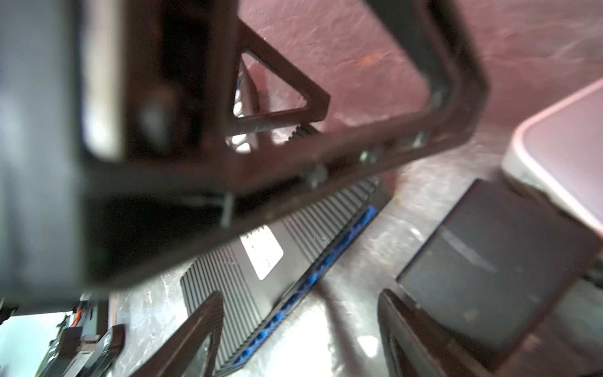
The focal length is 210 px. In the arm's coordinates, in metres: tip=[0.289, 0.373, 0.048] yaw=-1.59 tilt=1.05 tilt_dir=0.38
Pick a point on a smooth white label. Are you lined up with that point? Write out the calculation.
Smooth white label: pixel (260, 244)
Going straight down, the gripper lands at: (329, 301)
Offset right in the image ≈ -0.029 m
Offset up in the image ≈ 0.028 m
Image right, in the arm's axes = (cos(yaw), sin(yaw)) = (cos(-1.59), sin(-1.59)) = (-0.019, -1.000)
Image up, in the arm's axes = (-sin(yaw), cos(yaw)) = (1.000, -0.019)
Move = offset right × image right + offset up × image up = -0.029 × (-0.019, -1.000) + 0.028 × (1.000, -0.019) = (0.029, 0.028) m
Target = tip + move = (0.289, 0.373) + (0.029, 0.028) = (0.318, 0.401) m
Length of the move = √(0.029² + 0.028²) = 0.040 m
Lined up (within 0.02 m)? 0.040 ≥ 0.02, so no
